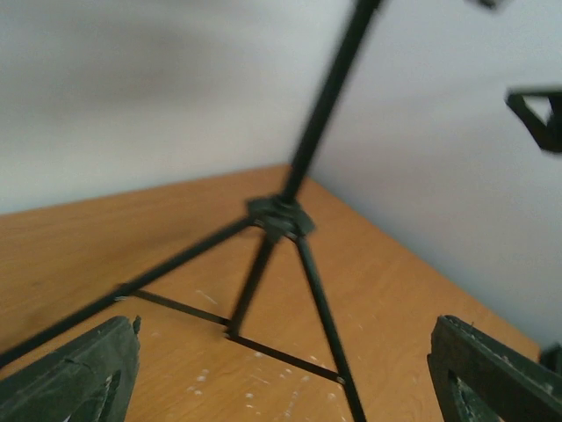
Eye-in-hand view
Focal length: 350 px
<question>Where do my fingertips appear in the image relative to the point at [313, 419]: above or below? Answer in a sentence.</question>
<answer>The fingertips appear above the point at [313, 419] in the image.</answer>
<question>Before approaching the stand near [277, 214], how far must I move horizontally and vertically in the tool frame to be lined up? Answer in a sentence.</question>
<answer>The sideways and vertical offset from the gripper's axis to the stand near [277, 214] is 4mm to the left and 54mm down.</answer>
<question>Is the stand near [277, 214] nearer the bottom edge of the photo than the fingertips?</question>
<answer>No.</answer>
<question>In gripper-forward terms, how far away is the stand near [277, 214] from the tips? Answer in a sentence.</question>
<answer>The gripper's remaining advance to be level with the stand near [277, 214] is 195mm.</answer>
